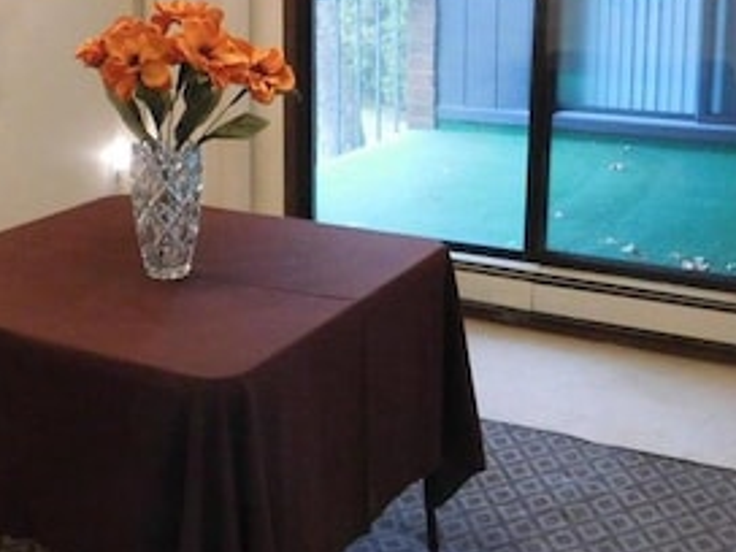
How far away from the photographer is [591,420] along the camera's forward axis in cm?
331

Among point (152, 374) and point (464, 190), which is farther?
point (464, 190)

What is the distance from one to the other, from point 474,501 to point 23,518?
127 centimetres

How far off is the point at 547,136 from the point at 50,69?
184 centimetres

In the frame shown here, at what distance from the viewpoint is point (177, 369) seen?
5.51 ft

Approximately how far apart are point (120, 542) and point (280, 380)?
14.3 inches

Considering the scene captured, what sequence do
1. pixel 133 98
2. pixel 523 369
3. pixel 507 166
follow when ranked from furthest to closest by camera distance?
pixel 507 166, pixel 523 369, pixel 133 98

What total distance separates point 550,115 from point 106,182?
5.69 ft

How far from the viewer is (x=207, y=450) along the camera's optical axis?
164 cm

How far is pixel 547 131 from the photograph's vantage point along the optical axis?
157 inches

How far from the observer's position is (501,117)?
4.43 meters

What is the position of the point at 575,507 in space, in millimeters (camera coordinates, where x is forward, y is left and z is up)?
(2807, -490, -547)

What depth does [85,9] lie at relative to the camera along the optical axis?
13.2ft

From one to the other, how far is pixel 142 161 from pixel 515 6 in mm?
2466

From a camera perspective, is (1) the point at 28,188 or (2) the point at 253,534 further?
(1) the point at 28,188

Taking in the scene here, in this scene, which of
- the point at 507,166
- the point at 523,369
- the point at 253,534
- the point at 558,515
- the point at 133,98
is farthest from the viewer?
the point at 507,166

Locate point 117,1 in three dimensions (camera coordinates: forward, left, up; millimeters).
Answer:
(4200, 999, 1094)

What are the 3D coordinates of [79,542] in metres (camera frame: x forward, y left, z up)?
(1.81, 0.47, -0.43)

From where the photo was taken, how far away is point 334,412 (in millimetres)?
1922

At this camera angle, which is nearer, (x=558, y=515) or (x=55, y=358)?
(x=55, y=358)

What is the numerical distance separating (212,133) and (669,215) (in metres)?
2.45

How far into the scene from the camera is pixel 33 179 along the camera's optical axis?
3912 millimetres

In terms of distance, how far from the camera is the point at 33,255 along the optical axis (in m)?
2.20
